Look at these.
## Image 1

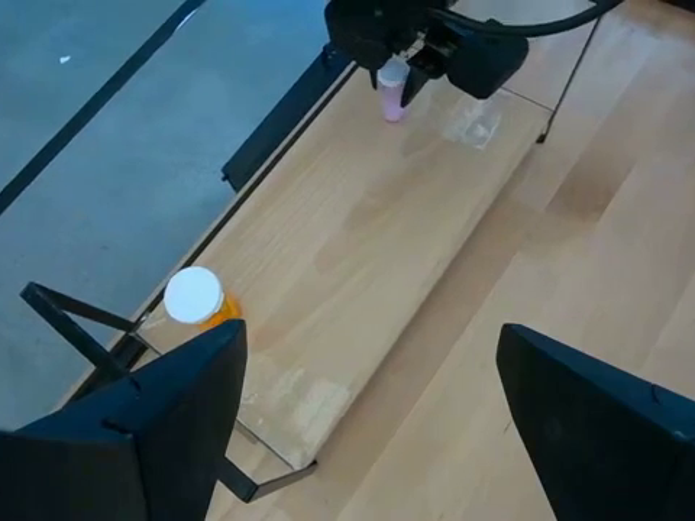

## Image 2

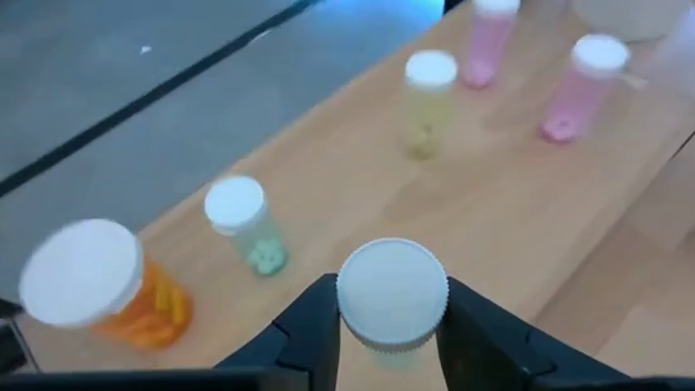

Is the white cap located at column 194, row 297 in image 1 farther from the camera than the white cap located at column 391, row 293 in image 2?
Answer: yes
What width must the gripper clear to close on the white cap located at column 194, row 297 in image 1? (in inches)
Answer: approximately 1.9 in
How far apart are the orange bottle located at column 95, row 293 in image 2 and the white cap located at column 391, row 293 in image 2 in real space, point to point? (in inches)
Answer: approximately 4.9 in
